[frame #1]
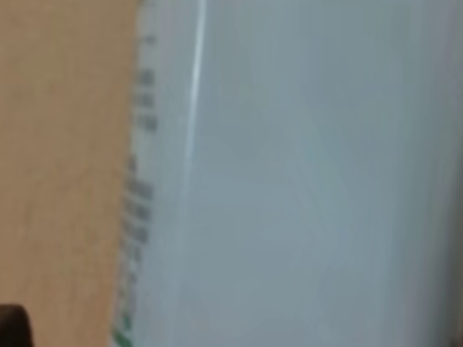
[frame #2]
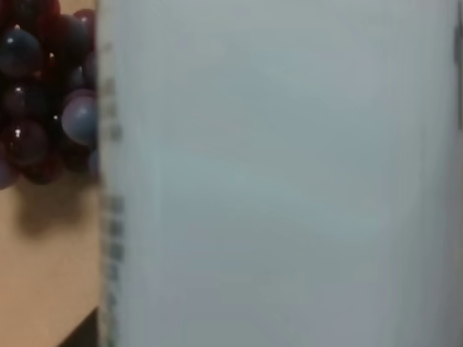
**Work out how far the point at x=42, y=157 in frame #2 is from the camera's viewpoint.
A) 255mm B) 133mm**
A

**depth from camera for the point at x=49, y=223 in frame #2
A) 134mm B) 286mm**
B

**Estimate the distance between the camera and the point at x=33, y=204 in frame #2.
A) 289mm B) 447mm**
A

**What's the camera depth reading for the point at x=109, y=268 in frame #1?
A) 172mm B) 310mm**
A

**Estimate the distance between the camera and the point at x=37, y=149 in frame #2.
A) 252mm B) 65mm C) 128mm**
A

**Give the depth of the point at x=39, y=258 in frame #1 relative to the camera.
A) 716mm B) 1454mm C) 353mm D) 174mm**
D

